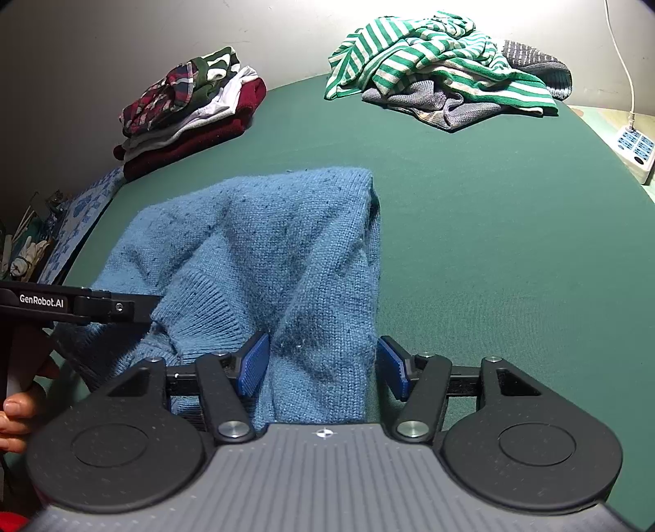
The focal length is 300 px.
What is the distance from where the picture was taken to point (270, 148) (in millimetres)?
373

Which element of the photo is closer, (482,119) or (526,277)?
(526,277)

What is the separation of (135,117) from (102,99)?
1.054 ft

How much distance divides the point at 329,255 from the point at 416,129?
0.804ft

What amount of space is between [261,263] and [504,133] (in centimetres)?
28.4

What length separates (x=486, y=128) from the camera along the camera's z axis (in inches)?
10.82

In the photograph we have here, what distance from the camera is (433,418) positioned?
0.059m

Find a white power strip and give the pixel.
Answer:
(637, 149)

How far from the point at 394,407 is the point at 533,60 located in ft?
1.512

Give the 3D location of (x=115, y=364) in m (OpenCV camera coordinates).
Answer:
(-0.138, 0.065, 0.156)

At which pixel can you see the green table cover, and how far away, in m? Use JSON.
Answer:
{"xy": [512, 254], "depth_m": 0.182}

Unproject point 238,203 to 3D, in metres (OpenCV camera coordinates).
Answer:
(-0.053, -0.036, 0.175)

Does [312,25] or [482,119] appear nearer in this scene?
[482,119]

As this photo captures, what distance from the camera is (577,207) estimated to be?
0.601ft

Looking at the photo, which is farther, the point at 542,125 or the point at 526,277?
the point at 542,125

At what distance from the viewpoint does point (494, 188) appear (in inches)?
8.73

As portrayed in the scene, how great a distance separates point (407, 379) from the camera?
8.8cm

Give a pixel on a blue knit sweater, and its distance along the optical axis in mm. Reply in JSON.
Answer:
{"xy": [262, 246], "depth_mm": 160}

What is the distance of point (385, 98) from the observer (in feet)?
1.136

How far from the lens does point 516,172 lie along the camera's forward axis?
0.226 meters
